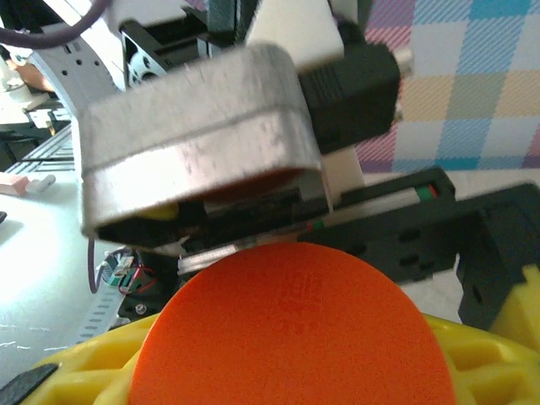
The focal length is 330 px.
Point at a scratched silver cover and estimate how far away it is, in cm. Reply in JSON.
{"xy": [216, 124], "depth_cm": 4.9}
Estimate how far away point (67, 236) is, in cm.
59.7
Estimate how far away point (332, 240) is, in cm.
9.7
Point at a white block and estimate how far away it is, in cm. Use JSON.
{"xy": [300, 25], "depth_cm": 6.1}
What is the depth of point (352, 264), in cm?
6.3
